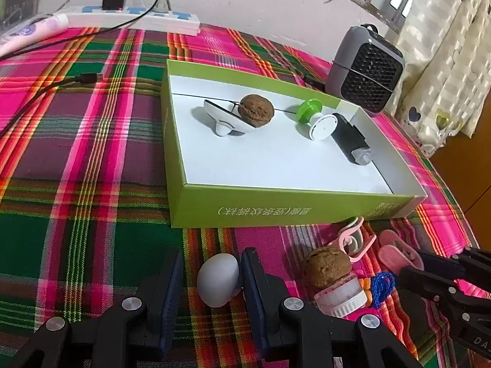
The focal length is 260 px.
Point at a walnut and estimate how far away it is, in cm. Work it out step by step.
Location: (256, 110)
Endpoints: (241, 101), (271, 119)
Apparent span = √((271 - 241)² + (119 - 101)²) = 35 px
True span ≈ 3.0 cm
Depth = focal length · true span / apparent span = 260 · 3.0 / 35 = 22.3 cm
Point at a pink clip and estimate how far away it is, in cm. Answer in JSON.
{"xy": [397, 255], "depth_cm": 15.0}
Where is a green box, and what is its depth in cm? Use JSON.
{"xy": [198, 204], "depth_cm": 12.2}
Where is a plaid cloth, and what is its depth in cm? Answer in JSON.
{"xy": [57, 223], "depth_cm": 12.0}
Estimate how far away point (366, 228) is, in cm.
18.3
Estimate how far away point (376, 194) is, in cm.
15.2
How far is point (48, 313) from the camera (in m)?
0.09
